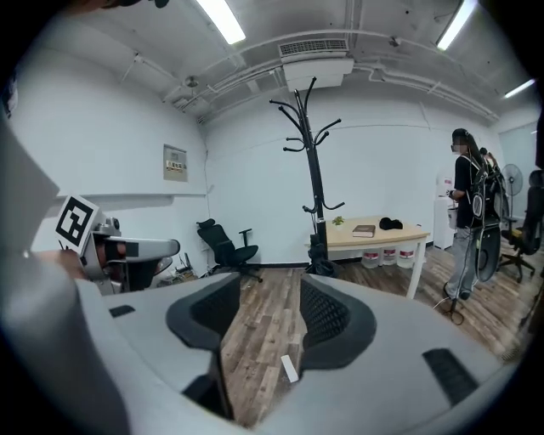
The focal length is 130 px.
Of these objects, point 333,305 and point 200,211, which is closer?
point 333,305

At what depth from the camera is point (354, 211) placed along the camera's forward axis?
1684 mm

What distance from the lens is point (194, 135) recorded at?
6.421 ft

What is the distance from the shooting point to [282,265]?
2064 mm

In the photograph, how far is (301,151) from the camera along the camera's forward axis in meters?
1.81

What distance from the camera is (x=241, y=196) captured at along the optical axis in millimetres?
2098

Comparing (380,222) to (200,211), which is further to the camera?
(200,211)

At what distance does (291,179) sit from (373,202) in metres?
1.27

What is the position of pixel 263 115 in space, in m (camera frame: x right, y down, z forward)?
(-0.131, -1.673, 1.868)

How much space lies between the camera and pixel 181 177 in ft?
5.71

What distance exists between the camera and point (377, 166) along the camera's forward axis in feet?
4.95

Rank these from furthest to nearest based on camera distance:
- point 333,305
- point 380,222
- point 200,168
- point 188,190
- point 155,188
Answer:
1. point 200,168
2. point 188,190
3. point 155,188
4. point 380,222
5. point 333,305

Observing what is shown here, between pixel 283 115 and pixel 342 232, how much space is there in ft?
6.49

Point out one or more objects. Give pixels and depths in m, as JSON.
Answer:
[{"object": "gaps", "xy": [270, 296], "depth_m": 1.386}]

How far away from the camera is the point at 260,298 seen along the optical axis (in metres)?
1.38

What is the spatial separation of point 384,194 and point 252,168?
2.10 meters

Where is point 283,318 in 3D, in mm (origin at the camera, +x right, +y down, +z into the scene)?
(114, 1010, 1040)

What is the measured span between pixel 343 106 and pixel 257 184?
191.6cm
